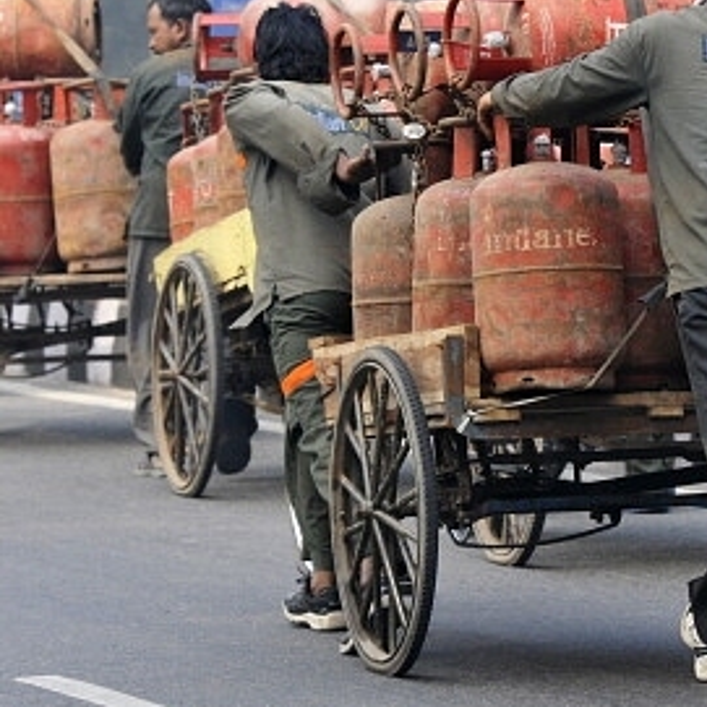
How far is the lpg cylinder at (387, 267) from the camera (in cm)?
1587.5
